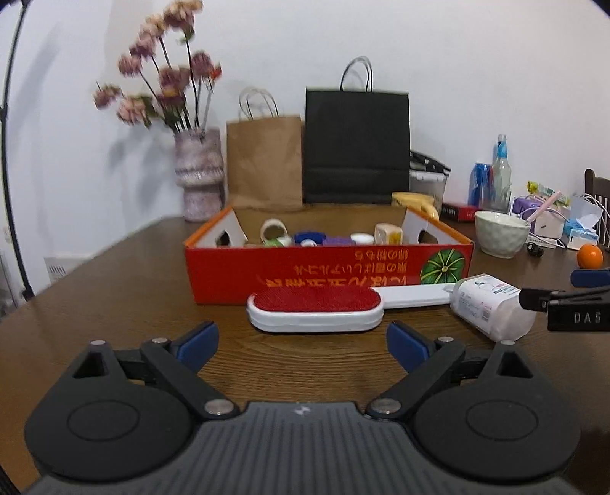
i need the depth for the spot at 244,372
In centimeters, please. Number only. 21.0
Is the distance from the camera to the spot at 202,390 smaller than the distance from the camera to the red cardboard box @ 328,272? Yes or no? Yes.
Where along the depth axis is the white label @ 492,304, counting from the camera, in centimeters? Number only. 21.8
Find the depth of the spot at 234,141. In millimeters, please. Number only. 704
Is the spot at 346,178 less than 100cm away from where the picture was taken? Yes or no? Yes.
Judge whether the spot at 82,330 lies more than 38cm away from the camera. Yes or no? No.
